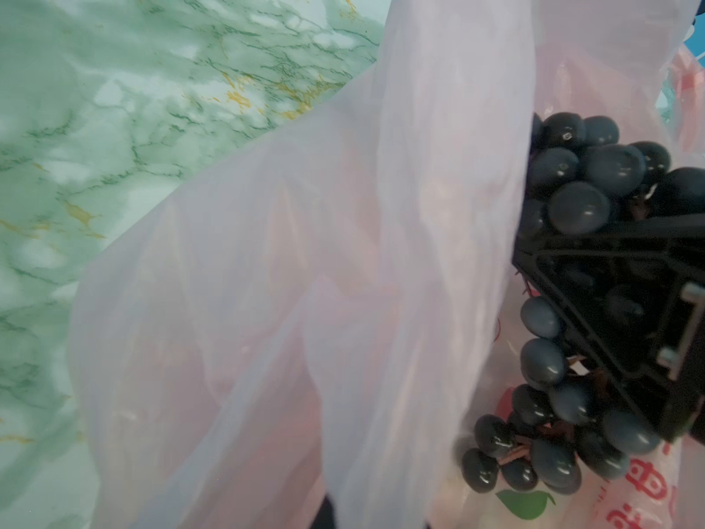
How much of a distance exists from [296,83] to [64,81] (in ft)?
0.378

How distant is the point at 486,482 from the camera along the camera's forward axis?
144 mm

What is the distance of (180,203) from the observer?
148 millimetres

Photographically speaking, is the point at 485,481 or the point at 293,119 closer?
the point at 485,481

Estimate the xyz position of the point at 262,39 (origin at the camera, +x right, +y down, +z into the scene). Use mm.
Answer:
(-57, -135, 184)

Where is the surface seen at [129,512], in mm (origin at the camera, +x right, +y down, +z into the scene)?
(-86, 89, 122)

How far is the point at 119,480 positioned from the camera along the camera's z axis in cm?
12.4

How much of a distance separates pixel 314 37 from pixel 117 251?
172mm

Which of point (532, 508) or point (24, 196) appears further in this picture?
point (532, 508)

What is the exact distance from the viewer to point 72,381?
12.7 centimetres

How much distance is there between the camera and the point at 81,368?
12.8cm

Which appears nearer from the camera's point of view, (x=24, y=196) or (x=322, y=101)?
(x=24, y=196)

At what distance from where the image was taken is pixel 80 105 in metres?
0.146

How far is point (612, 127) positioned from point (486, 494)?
6.83 inches

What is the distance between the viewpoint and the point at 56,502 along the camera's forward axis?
0.120 m

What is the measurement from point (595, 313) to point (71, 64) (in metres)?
0.255

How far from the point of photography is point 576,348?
118 mm
